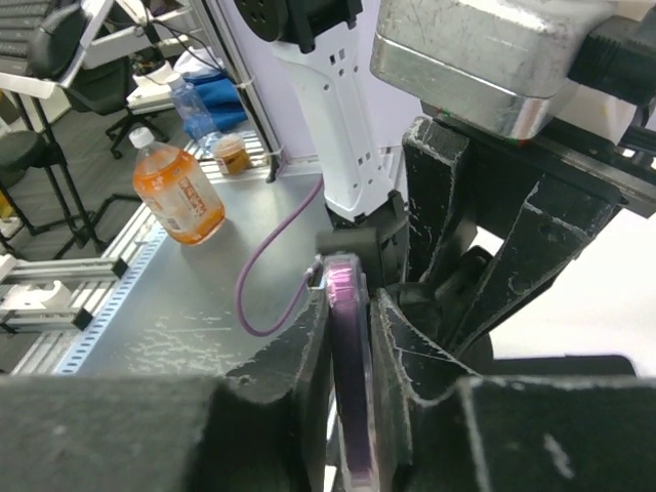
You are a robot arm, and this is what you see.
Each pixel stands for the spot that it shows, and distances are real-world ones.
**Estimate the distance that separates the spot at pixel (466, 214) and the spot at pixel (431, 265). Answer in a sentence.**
Taking depth into account, the spot at pixel (466, 214) and the spot at pixel (431, 265) are 0.026 m apart.

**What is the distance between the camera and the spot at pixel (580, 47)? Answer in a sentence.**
As far as I can tell, the spot at pixel (580, 47) is 0.076 m from the camera.

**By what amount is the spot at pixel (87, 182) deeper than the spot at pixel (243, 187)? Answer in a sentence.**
How much farther the spot at pixel (87, 182) is than the spot at pixel (243, 187) from the camera: 2.013 m.

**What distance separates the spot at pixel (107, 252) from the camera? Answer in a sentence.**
The camera is separated from the spot at pixel (107, 252) by 0.849 m.

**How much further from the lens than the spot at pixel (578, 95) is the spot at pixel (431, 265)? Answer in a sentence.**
The spot at pixel (431, 265) is farther from the camera than the spot at pixel (578, 95) by 0.060 m.

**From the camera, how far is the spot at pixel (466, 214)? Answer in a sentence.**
The spot at pixel (466, 214) appears at a camera distance of 0.159 m.

